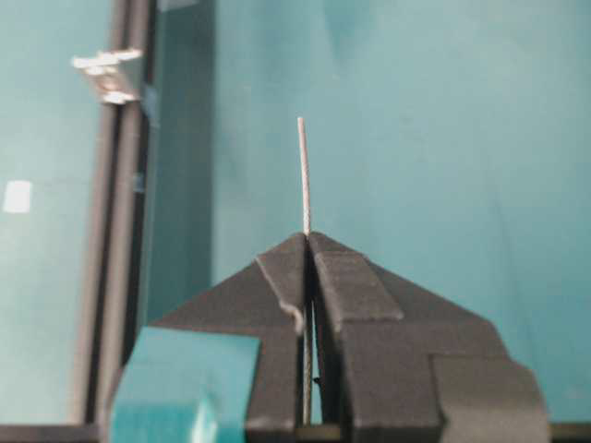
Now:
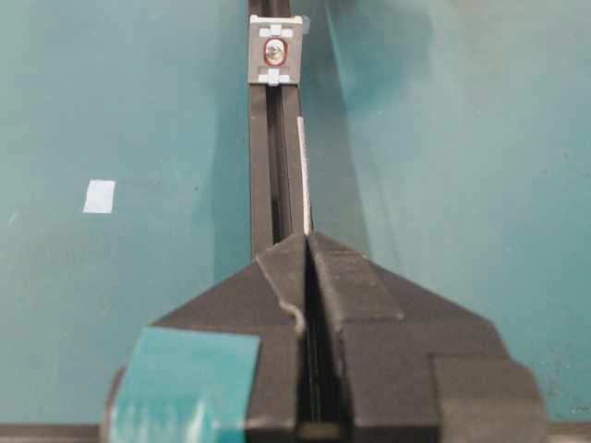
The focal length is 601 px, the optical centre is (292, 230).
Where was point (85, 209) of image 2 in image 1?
[5, 209]
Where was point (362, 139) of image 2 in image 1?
[225, 118]
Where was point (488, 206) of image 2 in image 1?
[319, 175]
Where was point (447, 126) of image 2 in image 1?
[302, 94]
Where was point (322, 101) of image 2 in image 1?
[197, 80]
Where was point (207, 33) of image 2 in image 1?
[106, 19]
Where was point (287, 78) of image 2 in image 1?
[129, 97]
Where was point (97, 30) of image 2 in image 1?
[17, 31]
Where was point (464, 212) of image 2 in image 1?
[296, 184]
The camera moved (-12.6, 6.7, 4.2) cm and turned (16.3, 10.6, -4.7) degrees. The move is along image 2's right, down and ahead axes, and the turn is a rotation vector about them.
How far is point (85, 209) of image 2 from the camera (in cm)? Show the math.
Same point in image 1: (5, 209)
Lens distortion: small
With the camera's turn undone = (5, 209) rotated by (-16.3, -10.6, 4.7) degrees = (-162, 359)
Shift in x = -162 − 85 = -247 px
Pixels from centre = -162 − 292 = -454 px
Depth = (focal length × move right − pixels from centre × move ahead) ÷ shift = (601 × (-12.6) − (-454) × 4.2) ÷ (-247) = (-7572.6 − (-1906.8)) ÷ (-247) = -5665.8 ÷ (-247) = 22.9 cm
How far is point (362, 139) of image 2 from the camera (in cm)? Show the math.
Same point in image 1: (225, 118)
Lens distortion: small
With the camera's turn undone = (225, 118) rotated by (-16.3, -10.6, 4.7) degrees = (113, 280)
Shift in x = 113 − 362 = -249 px
Pixels from centre = 113 − 292 = -179 px
Depth = (focal length × move right − pixels from centre × move ahead) ÷ shift = (601 × (-12.6) − (-179) × 4.2) ÷ (-249) = (-7572.6 − (-751.8)) ÷ (-249) = -6820.8 ÷ (-249) = 27.4 cm
